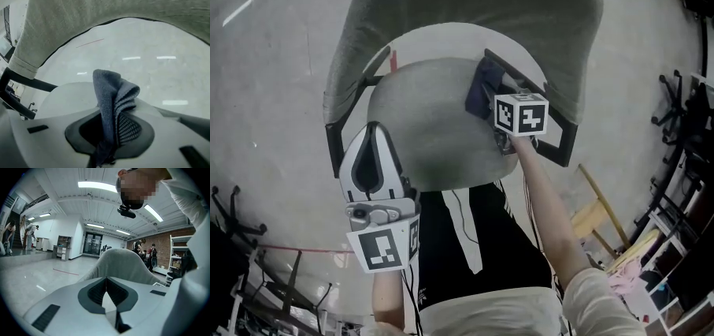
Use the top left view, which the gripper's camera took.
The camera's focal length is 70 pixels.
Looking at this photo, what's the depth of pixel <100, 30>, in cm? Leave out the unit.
156.4
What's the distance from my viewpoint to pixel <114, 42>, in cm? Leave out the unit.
101.2
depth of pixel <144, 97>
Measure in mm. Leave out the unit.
484
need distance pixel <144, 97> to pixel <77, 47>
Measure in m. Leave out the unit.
1.861
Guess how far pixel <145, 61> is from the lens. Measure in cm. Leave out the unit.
61.3
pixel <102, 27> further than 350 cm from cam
no
